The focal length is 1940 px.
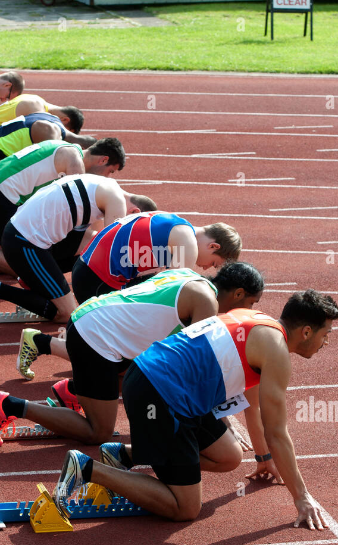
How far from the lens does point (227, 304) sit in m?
11.1

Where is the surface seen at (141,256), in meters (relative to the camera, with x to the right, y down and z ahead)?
(-0.18, -0.10, 12.69)

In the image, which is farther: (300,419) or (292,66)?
(292,66)

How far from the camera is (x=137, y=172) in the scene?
26476 mm

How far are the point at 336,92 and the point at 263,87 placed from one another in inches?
56.5

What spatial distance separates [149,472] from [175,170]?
1523 centimetres

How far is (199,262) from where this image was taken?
13.0 meters

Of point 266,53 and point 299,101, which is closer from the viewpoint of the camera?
point 299,101

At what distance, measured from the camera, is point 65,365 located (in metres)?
15.1

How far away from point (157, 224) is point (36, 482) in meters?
1.91

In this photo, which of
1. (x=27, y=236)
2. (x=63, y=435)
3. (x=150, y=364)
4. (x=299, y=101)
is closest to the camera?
(x=150, y=364)

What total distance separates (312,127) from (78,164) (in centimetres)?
1545

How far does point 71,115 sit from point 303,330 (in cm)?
970

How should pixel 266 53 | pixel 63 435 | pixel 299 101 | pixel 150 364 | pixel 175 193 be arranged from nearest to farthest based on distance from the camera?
pixel 150 364, pixel 63 435, pixel 175 193, pixel 299 101, pixel 266 53

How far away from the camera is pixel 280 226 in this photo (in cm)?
2230

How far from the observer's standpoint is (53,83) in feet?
116

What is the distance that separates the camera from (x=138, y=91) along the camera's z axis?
34.9 m

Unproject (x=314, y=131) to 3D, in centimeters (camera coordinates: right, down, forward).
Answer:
(230, -222, 3079)

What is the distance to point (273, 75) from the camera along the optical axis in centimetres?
3748

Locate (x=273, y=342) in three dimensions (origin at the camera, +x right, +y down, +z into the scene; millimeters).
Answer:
(522, 351, 9714)

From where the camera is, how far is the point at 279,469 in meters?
10.0

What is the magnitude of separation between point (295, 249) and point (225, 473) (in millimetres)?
8980

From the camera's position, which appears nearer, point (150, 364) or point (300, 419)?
point (150, 364)
